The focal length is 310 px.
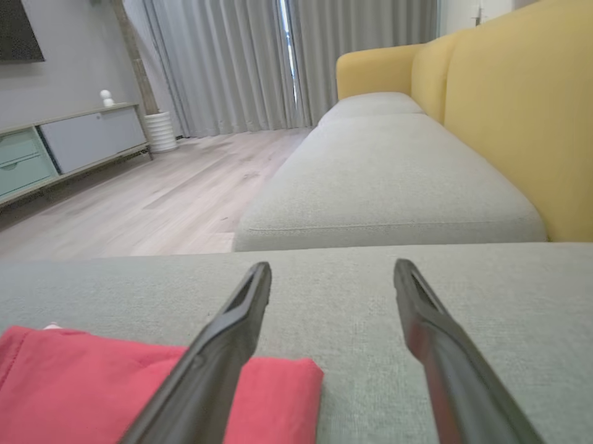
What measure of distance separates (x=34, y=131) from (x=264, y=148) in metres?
1.523

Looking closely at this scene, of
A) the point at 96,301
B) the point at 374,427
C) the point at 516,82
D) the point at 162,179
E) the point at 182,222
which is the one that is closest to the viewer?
the point at 374,427

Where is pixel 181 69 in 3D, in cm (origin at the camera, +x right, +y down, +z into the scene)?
(-125.4, -168.1, 361.8)

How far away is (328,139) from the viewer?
98.8cm

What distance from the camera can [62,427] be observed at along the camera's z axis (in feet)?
0.539

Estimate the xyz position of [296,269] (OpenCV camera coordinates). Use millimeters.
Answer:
(0, 54, 338)

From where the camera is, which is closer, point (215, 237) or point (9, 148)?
point (215, 237)

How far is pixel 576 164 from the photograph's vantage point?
425 millimetres

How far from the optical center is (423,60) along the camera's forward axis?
1.806 metres

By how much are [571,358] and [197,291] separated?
1.059 feet

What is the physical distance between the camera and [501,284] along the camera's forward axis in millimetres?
261

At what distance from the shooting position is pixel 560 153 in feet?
1.517

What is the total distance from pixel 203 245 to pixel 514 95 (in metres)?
1.120

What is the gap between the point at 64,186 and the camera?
2.532 m

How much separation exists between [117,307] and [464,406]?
0.345 meters

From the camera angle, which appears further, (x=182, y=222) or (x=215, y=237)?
(x=182, y=222)

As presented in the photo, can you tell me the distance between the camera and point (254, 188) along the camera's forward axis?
1.823m

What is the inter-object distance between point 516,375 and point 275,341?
0.558 ft

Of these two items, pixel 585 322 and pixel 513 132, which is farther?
pixel 513 132

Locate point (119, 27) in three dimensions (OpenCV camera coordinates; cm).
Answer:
(-154.0, -170.1, 289.6)

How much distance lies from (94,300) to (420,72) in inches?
83.77

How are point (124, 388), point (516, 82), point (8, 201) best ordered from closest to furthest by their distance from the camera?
point (124, 388)
point (516, 82)
point (8, 201)

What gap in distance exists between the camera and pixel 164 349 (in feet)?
0.715
